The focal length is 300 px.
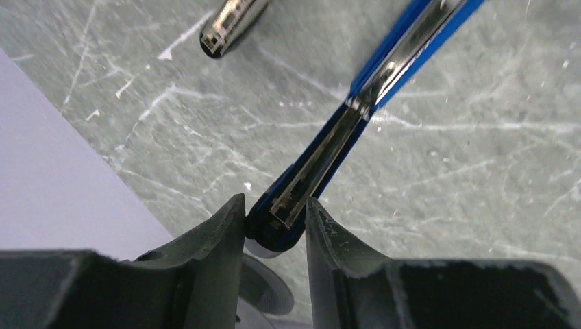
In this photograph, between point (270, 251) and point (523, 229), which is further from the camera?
point (523, 229)

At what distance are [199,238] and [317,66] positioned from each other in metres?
0.201

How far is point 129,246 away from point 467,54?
1.805ft

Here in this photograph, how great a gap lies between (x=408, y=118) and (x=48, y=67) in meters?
0.475

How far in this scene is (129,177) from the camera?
505mm

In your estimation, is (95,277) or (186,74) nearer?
(95,277)

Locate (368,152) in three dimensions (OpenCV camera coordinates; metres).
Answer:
(0.075, -0.013, 0.281)

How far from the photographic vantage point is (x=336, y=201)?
1.107 feet

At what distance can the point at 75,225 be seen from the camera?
456 mm

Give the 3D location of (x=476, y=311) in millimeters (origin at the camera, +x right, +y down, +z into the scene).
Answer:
(19, 15, 30)

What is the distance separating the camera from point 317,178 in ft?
0.525

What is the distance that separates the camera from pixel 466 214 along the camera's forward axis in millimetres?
278

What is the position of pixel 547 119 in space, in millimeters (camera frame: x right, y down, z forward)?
(182, -33, 206)

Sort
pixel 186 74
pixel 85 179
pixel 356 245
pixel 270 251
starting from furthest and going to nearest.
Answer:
pixel 85 179
pixel 186 74
pixel 270 251
pixel 356 245

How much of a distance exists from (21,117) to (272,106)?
1.318 ft

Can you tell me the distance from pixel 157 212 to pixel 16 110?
0.840 ft

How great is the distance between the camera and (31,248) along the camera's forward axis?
0.410m

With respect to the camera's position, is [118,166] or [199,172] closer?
[199,172]

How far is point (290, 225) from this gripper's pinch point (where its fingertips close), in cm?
1.4

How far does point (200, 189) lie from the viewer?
437 mm

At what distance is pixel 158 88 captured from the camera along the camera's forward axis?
1.134 feet

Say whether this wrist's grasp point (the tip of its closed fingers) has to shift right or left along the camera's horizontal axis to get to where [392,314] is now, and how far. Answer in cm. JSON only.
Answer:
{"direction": "right", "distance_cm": 2.0}

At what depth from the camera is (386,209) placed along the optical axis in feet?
1.031

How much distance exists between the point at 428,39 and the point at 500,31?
0.048 meters

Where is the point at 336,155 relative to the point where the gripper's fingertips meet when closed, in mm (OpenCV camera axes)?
(33, -24, 20)

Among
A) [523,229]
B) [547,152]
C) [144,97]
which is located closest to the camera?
[547,152]

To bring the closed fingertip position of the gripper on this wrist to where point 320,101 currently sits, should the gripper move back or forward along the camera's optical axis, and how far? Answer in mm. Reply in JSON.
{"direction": "forward", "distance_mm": 121}
